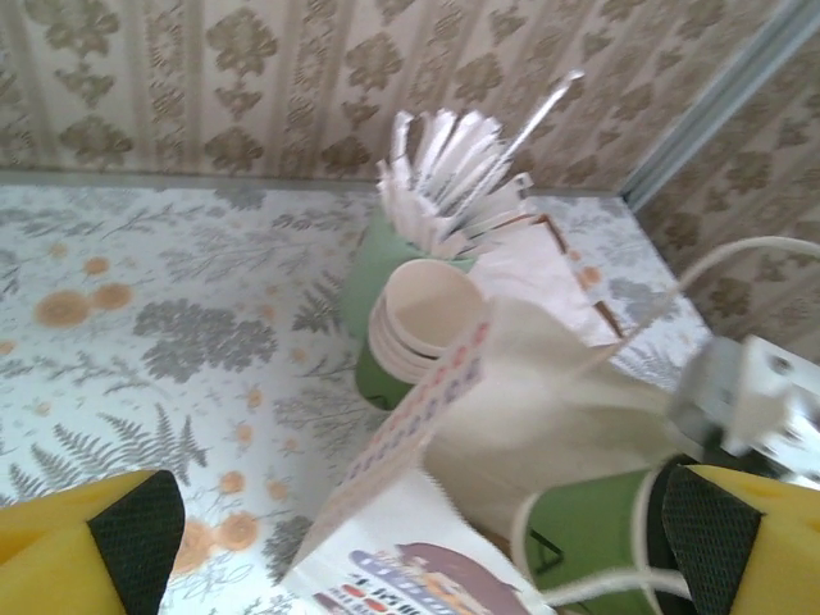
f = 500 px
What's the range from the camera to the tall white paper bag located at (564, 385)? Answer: approximately 30.6 centimetres
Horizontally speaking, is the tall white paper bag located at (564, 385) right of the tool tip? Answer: yes
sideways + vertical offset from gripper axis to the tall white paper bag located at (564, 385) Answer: 8.9 centimetres to the right / 10.4 centimetres down
